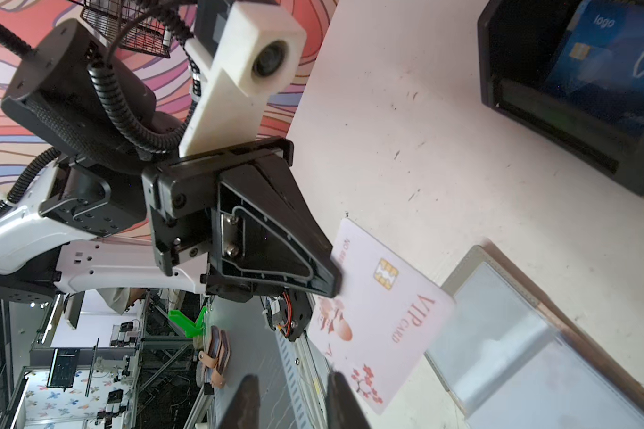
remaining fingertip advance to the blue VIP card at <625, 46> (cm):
14.2
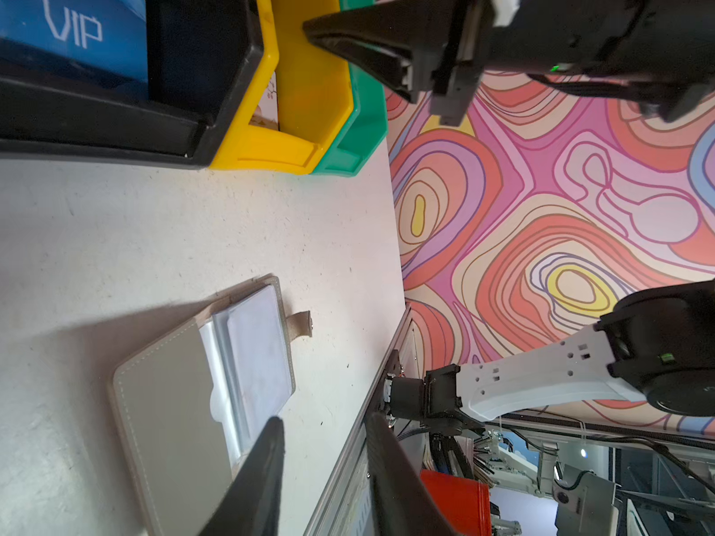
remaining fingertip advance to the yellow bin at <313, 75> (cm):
22.2
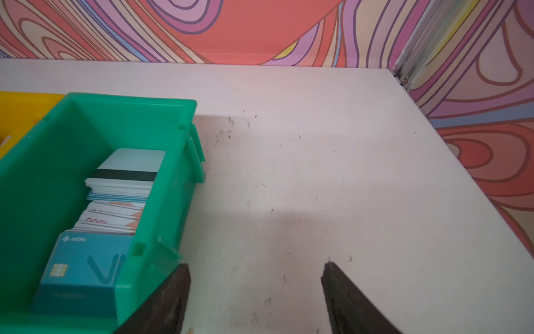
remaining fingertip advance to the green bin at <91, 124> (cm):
12.3
